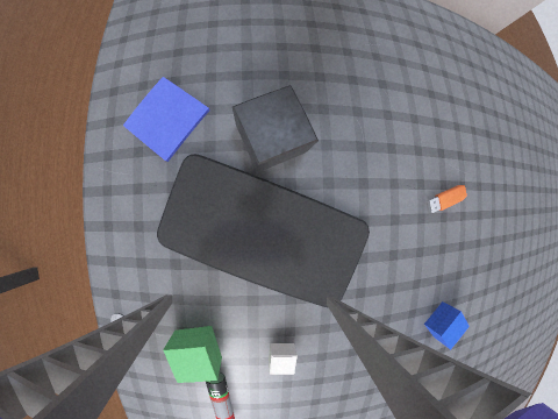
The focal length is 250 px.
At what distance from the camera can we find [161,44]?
174 mm

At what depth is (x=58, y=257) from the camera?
3.308 ft

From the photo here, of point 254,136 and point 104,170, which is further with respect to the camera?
point 104,170

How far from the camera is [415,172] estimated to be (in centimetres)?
20.2

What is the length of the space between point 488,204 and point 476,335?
0.164m

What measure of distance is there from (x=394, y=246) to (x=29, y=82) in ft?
7.131

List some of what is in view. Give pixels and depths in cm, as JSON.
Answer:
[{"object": "phone", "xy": [260, 231], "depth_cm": 18.0}, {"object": "battery", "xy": [220, 398], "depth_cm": 17.0}, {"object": "cube", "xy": [273, 128], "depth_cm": 14.6}, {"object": "tile", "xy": [165, 118], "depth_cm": 17.2}, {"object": "block", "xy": [193, 355], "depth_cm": 15.2}, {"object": "USB stick", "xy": [446, 198], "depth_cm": 19.8}]

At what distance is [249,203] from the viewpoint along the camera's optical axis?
17.8 cm

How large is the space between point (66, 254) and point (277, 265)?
57.50 inches

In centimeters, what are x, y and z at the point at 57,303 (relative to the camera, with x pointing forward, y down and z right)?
(100.7, 58.9, -133.5)

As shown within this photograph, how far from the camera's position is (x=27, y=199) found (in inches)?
38.10

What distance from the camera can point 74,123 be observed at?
1.002 metres

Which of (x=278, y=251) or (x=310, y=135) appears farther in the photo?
(x=278, y=251)

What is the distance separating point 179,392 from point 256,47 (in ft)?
1.088

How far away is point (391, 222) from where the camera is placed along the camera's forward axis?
0.200 meters

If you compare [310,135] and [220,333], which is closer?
[310,135]

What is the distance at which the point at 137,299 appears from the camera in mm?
178

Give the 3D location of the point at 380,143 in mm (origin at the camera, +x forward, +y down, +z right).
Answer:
(197, -56, 88)
